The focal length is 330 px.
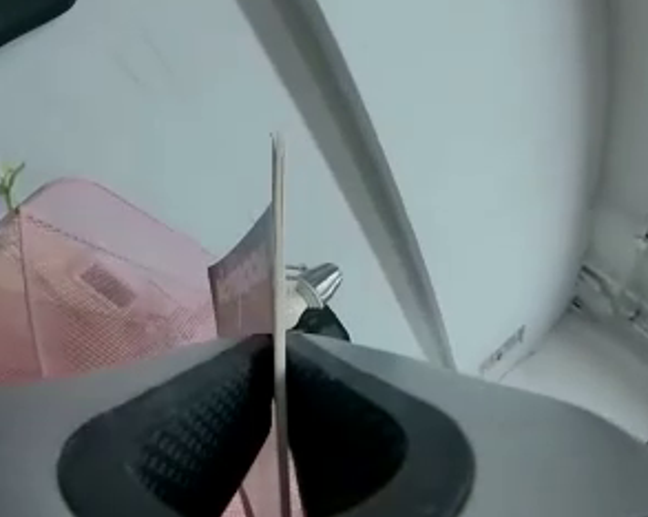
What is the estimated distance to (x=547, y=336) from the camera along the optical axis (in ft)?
11.60

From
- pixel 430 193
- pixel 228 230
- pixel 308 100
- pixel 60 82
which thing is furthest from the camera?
pixel 430 193

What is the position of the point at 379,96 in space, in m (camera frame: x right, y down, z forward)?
(0.184, -0.492, 0.951)

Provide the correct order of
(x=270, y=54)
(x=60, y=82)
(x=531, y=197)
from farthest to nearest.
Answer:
(x=531, y=197)
(x=270, y=54)
(x=60, y=82)

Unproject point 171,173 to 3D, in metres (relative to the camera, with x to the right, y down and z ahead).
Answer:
(-0.474, -0.251, 0.942)

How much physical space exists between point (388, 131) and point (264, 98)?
422 mm

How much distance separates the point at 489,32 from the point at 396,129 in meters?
0.54

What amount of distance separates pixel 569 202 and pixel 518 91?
3.979 feet

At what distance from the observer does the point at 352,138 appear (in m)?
1.16

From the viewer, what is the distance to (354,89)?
911 mm

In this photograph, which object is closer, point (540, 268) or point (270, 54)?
point (270, 54)

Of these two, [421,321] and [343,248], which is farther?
[421,321]

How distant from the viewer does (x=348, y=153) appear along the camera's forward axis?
1190mm

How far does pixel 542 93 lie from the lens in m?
1.32

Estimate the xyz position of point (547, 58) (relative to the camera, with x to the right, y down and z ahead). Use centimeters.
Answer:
(104.9, -82.5, 120.9)

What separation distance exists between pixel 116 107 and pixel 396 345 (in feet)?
6.86

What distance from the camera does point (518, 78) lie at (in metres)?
1.19

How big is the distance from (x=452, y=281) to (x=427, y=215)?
0.58 meters

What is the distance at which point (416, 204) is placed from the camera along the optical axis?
131.9cm

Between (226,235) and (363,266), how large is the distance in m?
0.70

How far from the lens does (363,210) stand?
1399 mm

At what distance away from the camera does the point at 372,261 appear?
5.327ft

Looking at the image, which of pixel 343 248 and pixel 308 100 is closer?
pixel 308 100
